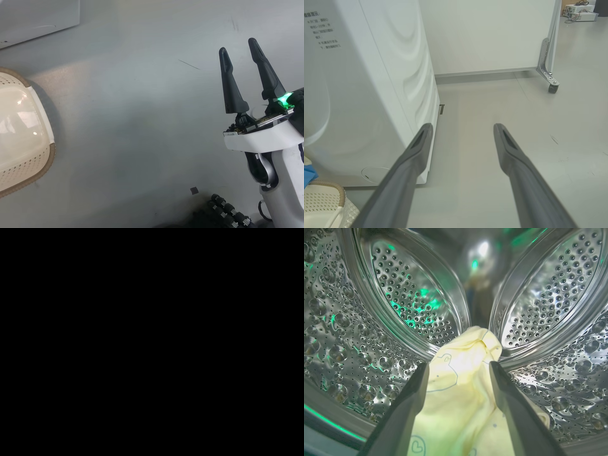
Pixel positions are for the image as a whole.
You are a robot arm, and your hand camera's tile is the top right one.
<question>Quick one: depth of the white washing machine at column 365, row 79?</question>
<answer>approximately 23.8 centimeters</answer>
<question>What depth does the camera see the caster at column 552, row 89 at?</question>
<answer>approximately 79.7 centimeters</answer>
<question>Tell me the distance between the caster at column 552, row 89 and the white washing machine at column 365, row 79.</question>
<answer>approximately 84.4 centimeters</answer>
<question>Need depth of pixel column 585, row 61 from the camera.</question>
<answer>approximately 109.9 centimeters</answer>
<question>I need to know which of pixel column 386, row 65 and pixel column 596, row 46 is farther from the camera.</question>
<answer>pixel column 596, row 46</answer>
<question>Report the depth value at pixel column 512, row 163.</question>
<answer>approximately 8.1 centimeters</answer>
